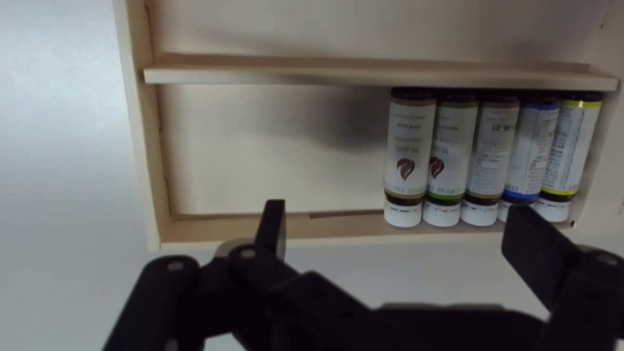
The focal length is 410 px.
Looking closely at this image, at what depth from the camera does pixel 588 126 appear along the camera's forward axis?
0.223 meters

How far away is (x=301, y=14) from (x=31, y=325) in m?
0.247

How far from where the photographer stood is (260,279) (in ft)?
0.343

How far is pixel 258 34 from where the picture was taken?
20.5 cm

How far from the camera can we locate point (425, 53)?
0.719 feet

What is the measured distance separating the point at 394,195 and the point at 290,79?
0.087 m

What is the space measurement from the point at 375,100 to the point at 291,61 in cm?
5.1

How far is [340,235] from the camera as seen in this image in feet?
0.769

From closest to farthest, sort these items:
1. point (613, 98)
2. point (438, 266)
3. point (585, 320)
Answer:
1. point (585, 320)
2. point (613, 98)
3. point (438, 266)

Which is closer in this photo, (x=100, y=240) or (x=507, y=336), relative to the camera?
(x=507, y=336)

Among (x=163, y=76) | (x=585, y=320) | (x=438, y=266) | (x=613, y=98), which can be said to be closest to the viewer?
(x=585, y=320)

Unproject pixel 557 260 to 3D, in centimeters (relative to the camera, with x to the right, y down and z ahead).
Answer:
(7.6, 2.7, 12.6)

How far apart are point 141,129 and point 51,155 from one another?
0.060m

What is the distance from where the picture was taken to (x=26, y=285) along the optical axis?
245 mm

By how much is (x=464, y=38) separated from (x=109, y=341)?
0.212 metres

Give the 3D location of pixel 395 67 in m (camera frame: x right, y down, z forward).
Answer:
(0.046, -0.059, 0.220)

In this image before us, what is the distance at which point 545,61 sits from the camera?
22.9 centimetres

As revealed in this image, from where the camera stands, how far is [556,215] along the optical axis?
24.7cm

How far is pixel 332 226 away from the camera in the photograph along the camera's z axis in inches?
9.46

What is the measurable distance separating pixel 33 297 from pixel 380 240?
0.210 meters

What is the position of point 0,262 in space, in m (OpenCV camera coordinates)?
(-0.177, 0.050, 0.237)

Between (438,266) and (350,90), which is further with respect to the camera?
(438,266)

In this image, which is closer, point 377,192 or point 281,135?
point 281,135
